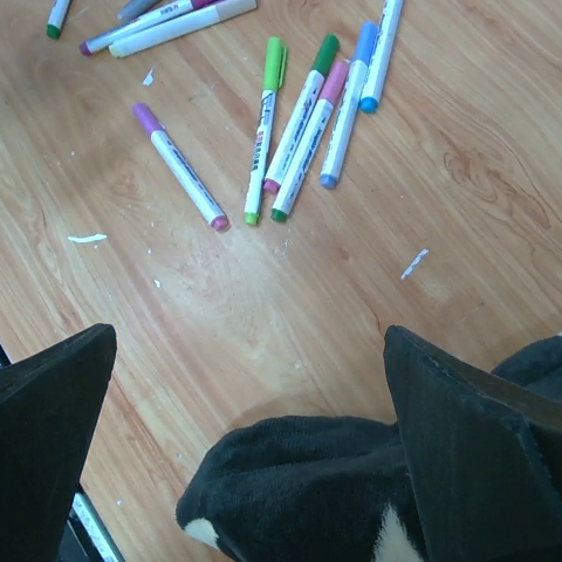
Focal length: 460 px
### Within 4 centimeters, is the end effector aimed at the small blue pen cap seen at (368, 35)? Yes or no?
no

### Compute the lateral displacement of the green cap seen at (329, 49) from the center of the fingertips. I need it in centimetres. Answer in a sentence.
Taken left-right from the claw, the green cap seen at (329, 49) is located 5.2 centimeters right.

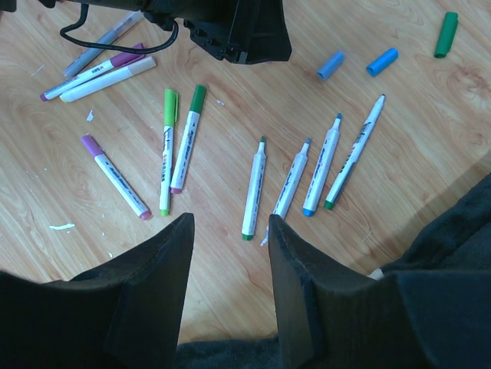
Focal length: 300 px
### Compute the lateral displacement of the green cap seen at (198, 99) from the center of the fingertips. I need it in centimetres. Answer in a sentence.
Taken left-right from the claw, the green cap seen at (198, 99) is located 4.3 centimeters left.

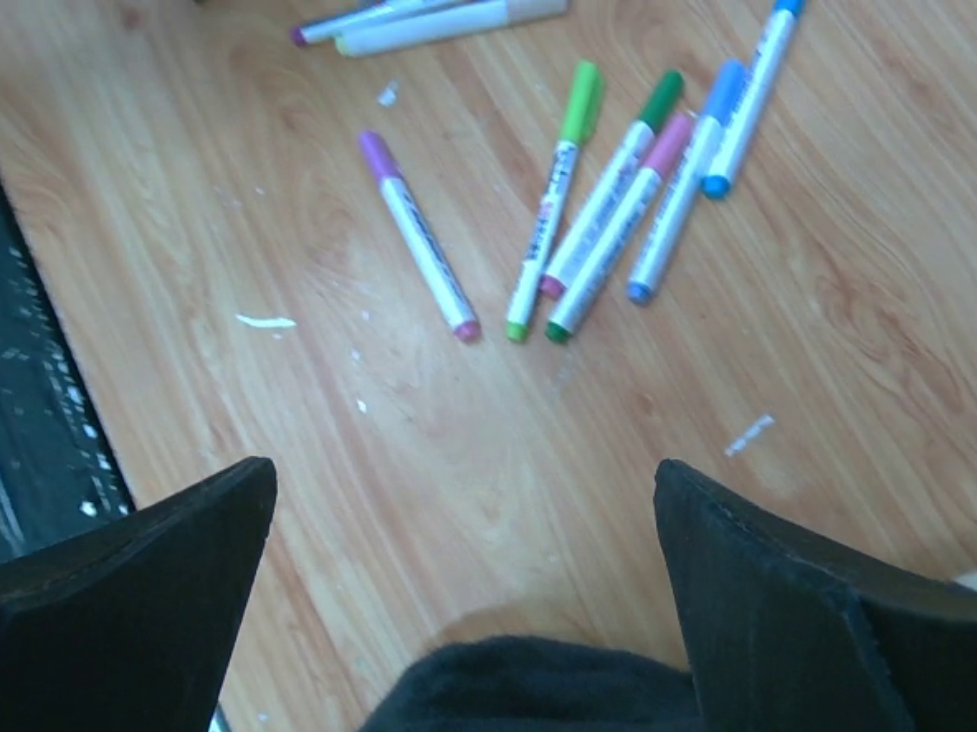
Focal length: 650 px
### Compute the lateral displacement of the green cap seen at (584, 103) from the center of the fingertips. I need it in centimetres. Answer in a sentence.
Taken left-right from the claw, the green cap seen at (584, 103) is located 5.3 centimeters right.

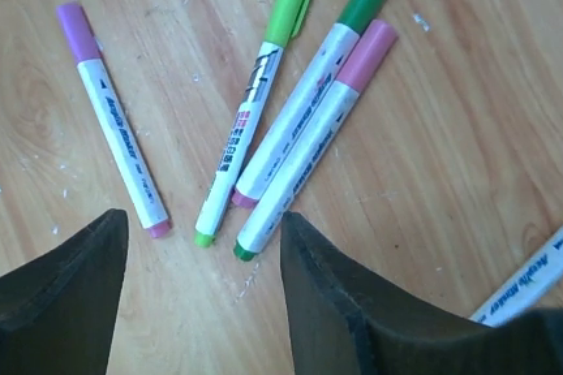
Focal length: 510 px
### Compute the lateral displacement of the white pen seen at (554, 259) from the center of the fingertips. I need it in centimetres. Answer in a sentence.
Taken left-right from the claw, the white pen seen at (554, 259) is located 14.1 centimeters right.

